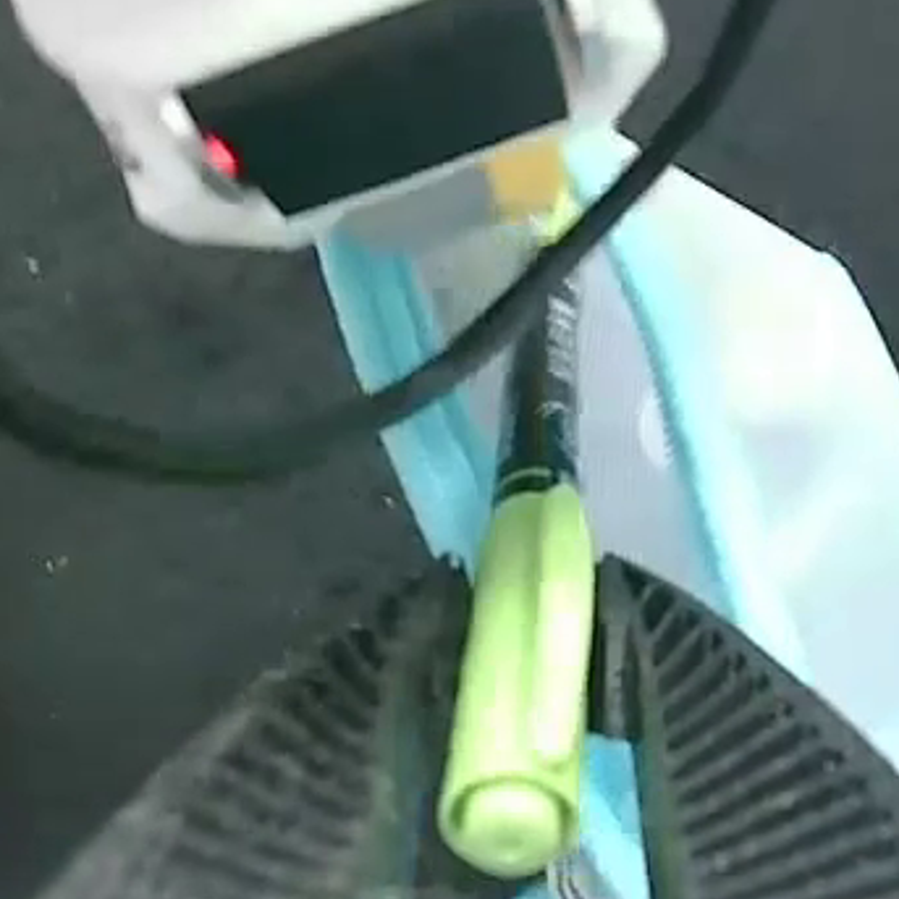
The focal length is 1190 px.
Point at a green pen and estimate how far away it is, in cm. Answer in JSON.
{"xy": [520, 716], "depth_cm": 10.9}
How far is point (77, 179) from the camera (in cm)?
28.8
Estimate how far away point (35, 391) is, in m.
0.268
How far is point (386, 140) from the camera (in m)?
0.114
